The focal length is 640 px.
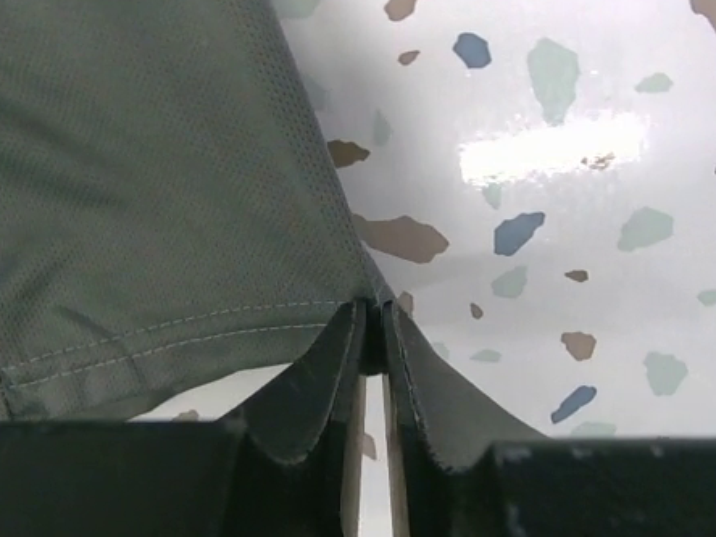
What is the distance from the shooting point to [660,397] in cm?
18.6

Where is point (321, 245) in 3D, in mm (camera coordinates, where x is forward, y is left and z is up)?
(166, 9, 6)

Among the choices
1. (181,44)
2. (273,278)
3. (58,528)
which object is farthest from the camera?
(273,278)

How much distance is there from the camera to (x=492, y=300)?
177mm

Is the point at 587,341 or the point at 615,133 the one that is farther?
the point at 587,341

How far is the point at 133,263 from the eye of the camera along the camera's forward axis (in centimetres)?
17.5

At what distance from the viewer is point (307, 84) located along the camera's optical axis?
158 millimetres

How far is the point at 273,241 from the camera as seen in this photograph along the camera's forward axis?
16.8 centimetres

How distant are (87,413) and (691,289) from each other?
0.177 metres

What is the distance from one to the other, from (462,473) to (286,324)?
0.138 metres

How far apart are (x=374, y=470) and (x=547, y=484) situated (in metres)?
0.176

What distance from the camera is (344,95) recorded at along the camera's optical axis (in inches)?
6.23

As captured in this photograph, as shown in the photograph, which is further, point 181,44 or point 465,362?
point 465,362

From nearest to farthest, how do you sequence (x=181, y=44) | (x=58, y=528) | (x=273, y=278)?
1. (x=58, y=528)
2. (x=181, y=44)
3. (x=273, y=278)

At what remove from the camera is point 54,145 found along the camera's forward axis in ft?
0.536

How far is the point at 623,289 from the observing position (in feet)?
0.569

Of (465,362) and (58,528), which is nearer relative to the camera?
(58,528)

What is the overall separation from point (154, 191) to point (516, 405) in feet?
0.394

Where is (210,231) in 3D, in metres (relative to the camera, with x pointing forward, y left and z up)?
(0.170, 0.039, 0.010)

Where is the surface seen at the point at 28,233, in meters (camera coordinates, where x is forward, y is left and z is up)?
(0.173, 0.089, 0.010)

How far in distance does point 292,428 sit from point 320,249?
9.2 cm

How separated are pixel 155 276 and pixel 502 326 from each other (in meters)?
0.098

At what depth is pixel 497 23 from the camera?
150 mm
